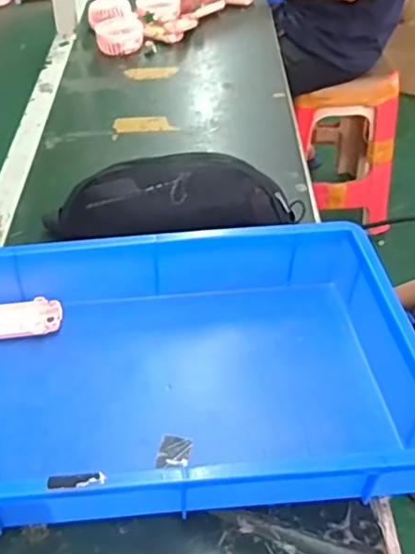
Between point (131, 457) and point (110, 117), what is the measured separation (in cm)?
64.0

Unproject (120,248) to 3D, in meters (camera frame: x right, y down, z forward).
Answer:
(-0.095, -0.030, 0.649)

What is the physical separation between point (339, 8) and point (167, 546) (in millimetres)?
1351

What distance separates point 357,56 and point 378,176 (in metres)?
0.341

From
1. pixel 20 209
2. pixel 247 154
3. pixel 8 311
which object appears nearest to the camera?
pixel 8 311

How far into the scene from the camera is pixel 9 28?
134.3cm

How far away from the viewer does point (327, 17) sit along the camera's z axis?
1.514m

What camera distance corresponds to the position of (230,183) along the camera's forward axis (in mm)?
737

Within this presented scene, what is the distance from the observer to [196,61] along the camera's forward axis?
116.2 cm

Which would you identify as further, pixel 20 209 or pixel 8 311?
pixel 20 209

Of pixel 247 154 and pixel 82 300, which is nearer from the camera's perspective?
pixel 82 300

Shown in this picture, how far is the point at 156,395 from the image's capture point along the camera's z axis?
0.580 metres

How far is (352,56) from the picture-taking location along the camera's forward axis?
61.07 inches

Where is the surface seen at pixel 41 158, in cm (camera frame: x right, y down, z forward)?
(-24.9, -17.4, 90.0)

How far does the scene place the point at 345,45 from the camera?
1.535 meters

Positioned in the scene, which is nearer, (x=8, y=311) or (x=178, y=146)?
(x=8, y=311)

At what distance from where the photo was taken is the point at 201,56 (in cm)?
117.4

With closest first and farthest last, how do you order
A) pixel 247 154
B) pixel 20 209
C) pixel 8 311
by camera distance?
pixel 8 311, pixel 20 209, pixel 247 154

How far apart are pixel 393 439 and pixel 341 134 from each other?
158.9 centimetres

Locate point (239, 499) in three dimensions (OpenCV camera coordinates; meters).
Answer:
(0.025, 0.183, 0.497)

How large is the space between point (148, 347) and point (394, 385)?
0.791ft

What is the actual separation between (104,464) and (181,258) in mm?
239

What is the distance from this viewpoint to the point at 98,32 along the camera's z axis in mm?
1160
